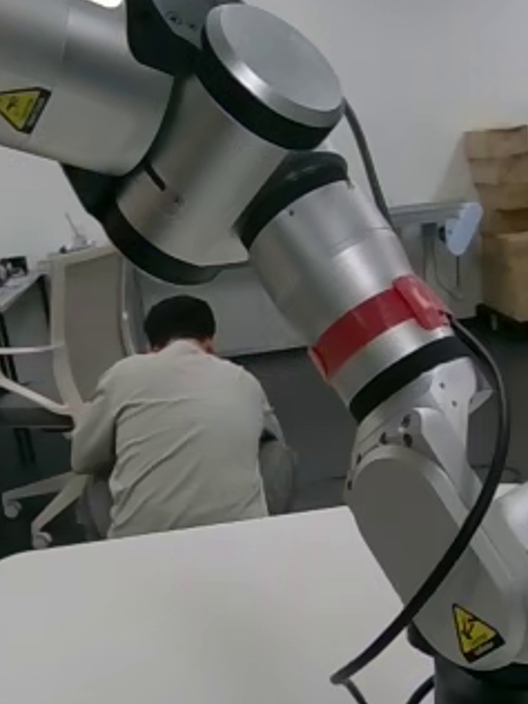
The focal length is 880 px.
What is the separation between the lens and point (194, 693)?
0.778m

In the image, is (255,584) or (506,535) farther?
(255,584)

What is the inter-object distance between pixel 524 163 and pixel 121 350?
2.773 metres

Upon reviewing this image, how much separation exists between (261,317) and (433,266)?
1.047 metres

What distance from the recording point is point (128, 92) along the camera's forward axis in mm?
421

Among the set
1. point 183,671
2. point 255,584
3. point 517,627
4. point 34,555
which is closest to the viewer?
point 517,627

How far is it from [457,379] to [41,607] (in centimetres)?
73.1

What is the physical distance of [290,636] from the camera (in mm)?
855

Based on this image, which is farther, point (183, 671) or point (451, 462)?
point (183, 671)

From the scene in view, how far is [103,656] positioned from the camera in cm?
86.6

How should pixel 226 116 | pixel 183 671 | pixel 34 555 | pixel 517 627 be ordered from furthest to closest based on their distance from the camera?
1. pixel 34 555
2. pixel 183 671
3. pixel 226 116
4. pixel 517 627

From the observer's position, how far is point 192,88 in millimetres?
426

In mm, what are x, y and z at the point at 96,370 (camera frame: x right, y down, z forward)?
(-547, 67, 2899)

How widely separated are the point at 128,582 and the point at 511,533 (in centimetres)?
73.7

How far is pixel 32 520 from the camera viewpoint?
310.3 cm

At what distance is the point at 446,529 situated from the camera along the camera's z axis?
0.373 meters

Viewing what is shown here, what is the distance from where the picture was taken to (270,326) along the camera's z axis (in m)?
5.099

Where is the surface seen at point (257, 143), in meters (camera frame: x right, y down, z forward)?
(-0.003, -0.098, 0.430)

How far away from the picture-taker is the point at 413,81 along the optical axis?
15.972 ft

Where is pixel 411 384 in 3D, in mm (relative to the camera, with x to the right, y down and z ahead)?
(69, 16, 409)

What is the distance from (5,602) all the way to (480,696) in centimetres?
74.9

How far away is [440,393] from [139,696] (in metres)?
0.526

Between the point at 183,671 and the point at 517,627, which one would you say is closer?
the point at 517,627
